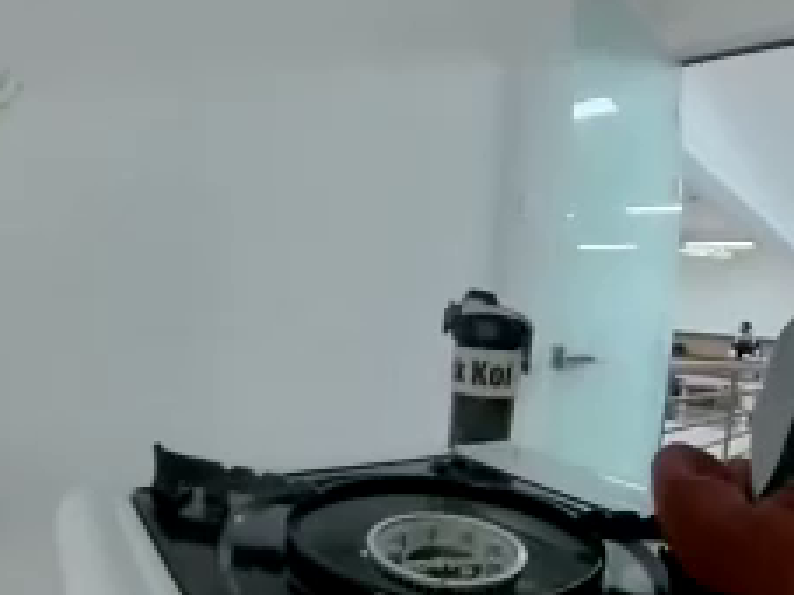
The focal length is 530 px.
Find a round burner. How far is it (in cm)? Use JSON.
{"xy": [452, 554], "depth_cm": 22.1}
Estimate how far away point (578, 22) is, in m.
1.59
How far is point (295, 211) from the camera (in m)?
1.08
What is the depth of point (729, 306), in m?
3.90
